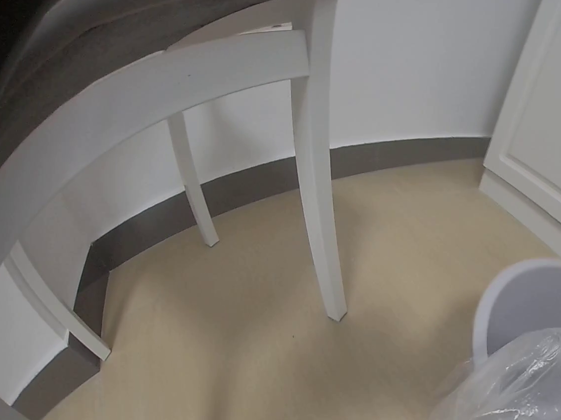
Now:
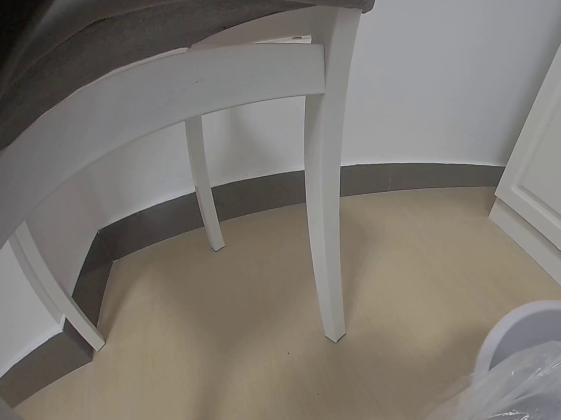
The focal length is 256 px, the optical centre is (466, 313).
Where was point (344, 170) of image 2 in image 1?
[333, 153]
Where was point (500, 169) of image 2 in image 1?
[486, 139]
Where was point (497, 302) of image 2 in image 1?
[493, 271]
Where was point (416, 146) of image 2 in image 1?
[400, 123]
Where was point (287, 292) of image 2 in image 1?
[286, 279]
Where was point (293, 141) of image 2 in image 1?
[276, 130]
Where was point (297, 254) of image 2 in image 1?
[292, 241]
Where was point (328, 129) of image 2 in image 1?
[315, 112]
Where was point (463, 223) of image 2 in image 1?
[454, 196]
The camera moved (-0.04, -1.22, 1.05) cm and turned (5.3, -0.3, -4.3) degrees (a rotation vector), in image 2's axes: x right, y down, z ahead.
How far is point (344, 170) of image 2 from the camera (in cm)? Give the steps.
Same point in image 1: (333, 153)
Lens distortion: too large to triangulate
Depth by eye: about 60.1 cm
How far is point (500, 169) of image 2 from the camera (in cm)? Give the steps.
Same point in image 1: (486, 139)
Lens distortion: too large to triangulate
Depth by eye: about 96.2 cm
